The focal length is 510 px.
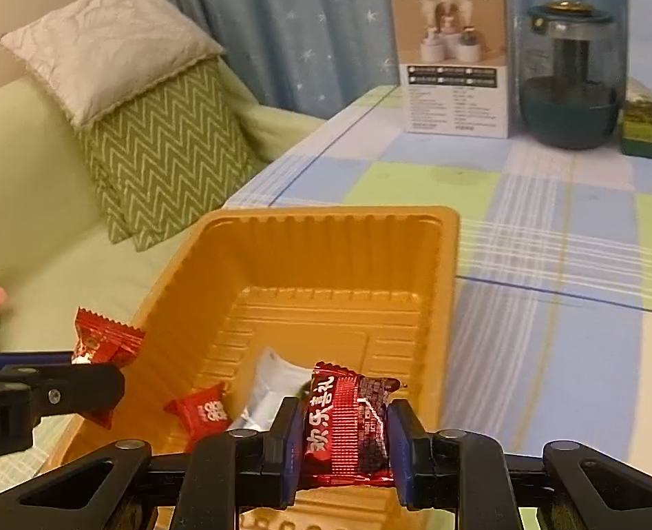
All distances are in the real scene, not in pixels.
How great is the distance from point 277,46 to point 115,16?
1.553 feet

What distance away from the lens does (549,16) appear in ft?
1.59

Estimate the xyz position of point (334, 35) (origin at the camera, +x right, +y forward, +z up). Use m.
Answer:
(0.019, 1.193, 0.569)

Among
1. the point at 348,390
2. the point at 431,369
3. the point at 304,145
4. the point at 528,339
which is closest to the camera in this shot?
the point at 348,390

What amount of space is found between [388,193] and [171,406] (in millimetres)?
313

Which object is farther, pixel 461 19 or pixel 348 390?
pixel 461 19

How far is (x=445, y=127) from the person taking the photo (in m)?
0.62

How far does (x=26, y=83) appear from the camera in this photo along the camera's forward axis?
1089 mm

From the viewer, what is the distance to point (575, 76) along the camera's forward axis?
51.3cm

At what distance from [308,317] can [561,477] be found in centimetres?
33.7

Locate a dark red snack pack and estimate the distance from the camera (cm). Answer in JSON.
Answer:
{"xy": [347, 425], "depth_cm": 12.9}

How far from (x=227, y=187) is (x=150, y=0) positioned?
0.56 meters

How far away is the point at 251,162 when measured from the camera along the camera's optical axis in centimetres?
129.6

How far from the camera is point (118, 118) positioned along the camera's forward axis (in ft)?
3.61

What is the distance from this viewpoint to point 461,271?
0.42 metres

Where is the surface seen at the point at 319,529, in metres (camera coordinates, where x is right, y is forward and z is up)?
(-0.005, 0.265, -0.149)

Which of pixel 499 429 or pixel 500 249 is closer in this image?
pixel 499 429

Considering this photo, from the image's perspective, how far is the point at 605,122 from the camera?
1.696 feet
